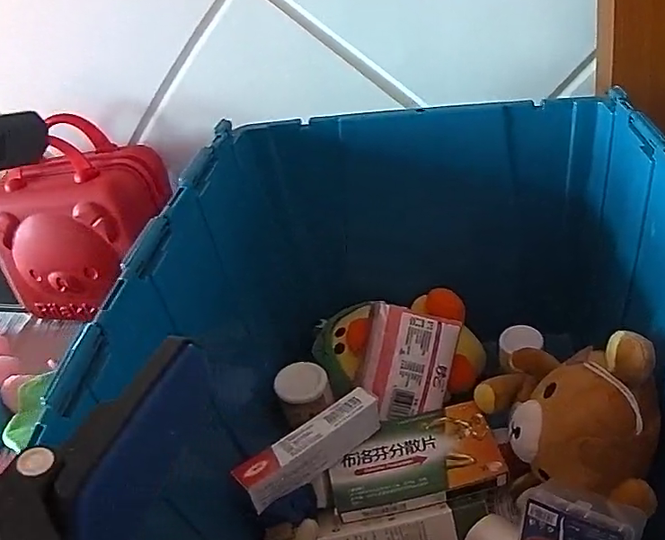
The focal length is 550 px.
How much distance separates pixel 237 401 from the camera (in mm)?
463

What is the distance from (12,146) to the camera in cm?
16.4

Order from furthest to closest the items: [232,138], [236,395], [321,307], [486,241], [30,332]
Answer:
[30,332], [321,307], [486,241], [232,138], [236,395]

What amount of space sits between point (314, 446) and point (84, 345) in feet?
0.667

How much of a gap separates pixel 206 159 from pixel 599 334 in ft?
1.367

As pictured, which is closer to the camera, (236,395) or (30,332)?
(236,395)

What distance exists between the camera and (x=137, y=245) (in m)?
0.369

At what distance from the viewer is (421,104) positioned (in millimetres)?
706

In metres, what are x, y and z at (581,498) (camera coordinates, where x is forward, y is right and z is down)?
(0.343, 0.167, 0.169)

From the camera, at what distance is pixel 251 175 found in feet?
1.828

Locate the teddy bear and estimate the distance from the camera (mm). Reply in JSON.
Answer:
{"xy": [591, 409], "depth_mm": 358}

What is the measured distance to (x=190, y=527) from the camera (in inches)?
13.70

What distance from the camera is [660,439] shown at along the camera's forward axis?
35.2 centimetres

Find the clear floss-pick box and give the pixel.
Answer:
(582, 521)

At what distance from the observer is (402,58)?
67.0 centimetres

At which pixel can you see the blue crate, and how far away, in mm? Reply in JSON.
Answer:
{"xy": [434, 189], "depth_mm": 560}

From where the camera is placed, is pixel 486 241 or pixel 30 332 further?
pixel 30 332

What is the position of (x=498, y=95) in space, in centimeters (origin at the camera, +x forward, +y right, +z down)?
(68.4, 21.7, -23.0)

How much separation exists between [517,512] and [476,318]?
10.20 inches

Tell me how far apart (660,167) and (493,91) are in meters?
0.354
